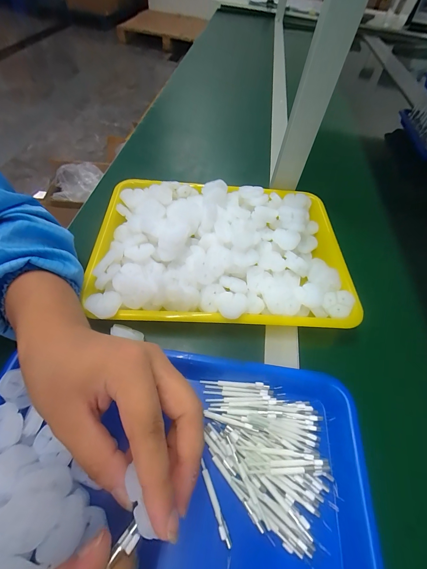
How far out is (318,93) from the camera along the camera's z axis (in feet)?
1.200

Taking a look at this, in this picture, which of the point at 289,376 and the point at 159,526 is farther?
the point at 289,376

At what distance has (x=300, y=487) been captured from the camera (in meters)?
0.225

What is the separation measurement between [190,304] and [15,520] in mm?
214

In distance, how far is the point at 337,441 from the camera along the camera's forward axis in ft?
0.825

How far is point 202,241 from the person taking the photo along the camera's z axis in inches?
13.99

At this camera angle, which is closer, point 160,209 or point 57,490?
point 57,490

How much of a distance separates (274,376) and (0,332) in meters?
0.266

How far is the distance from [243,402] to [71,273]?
0.216 meters

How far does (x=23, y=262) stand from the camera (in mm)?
237

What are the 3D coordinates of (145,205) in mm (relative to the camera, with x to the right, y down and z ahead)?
(-101, -117, 390)

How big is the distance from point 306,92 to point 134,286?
39.5 cm

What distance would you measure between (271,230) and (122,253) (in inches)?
8.29

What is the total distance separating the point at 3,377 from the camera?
23.4cm

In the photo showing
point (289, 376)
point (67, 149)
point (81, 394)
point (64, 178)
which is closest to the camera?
point (81, 394)

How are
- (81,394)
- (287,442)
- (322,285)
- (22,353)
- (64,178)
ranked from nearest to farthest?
1. (81,394)
2. (22,353)
3. (287,442)
4. (322,285)
5. (64,178)

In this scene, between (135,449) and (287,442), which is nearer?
(135,449)

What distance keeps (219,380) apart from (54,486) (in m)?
0.155

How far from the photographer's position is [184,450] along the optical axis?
0.162 m

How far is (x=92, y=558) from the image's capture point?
0.125 meters

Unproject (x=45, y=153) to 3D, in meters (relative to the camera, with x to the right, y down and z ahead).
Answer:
(-0.829, -0.648, 1.299)

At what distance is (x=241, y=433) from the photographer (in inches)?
9.62

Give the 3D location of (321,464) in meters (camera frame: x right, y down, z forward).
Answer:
(0.094, 0.157, 0.228)
